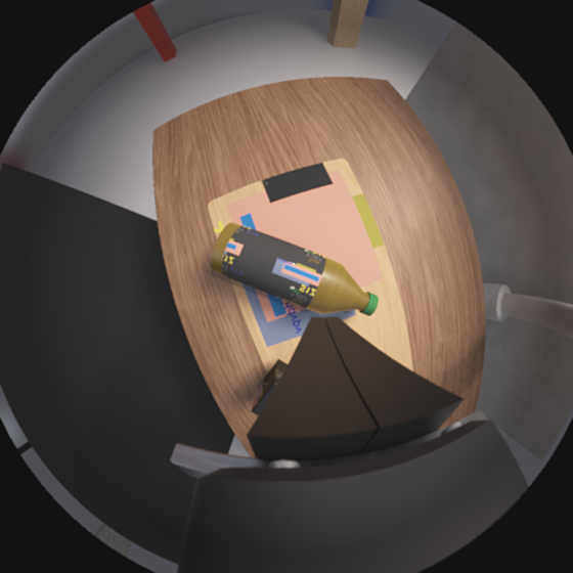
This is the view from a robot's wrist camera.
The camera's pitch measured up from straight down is 3°.
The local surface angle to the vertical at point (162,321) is 0°.
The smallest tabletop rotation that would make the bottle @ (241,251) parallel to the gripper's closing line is 21°.
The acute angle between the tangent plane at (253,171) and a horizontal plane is 0°.
